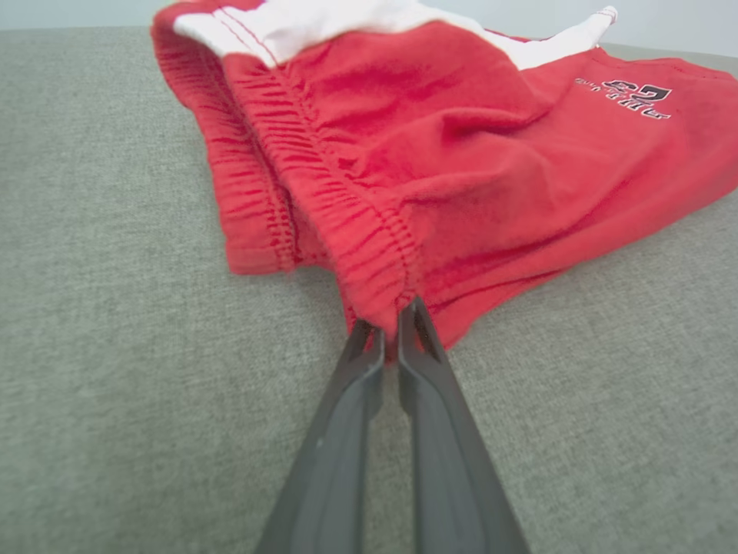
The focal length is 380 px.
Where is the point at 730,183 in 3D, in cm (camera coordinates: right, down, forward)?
(17.5, -4.5, 16.6)

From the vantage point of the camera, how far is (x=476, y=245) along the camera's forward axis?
109 millimetres

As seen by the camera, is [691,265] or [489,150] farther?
[691,265]

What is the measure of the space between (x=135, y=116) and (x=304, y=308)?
0.362ft

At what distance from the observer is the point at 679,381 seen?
0.366 feet

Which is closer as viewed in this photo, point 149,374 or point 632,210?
point 149,374

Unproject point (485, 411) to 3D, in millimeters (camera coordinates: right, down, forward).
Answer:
(31, 36, 98)

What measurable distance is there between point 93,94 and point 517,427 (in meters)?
0.200

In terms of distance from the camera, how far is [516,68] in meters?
0.140

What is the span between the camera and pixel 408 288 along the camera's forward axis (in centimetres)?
8.9

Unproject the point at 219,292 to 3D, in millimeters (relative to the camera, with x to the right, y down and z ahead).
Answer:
(-42, 4, 107)

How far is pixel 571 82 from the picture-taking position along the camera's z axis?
0.605 ft

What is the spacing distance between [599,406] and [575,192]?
71 millimetres

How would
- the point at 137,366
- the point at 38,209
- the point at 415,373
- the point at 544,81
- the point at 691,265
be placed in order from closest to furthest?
the point at 415,373 → the point at 137,366 → the point at 38,209 → the point at 691,265 → the point at 544,81

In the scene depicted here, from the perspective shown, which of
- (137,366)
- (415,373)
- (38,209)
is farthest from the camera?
(38,209)

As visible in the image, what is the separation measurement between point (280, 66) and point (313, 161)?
3.1 centimetres

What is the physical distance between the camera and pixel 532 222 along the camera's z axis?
0.381ft

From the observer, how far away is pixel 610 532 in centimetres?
8.8

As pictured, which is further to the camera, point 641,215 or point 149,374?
point 641,215

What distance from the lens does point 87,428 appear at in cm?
8.5

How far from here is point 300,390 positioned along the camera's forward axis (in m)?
0.095
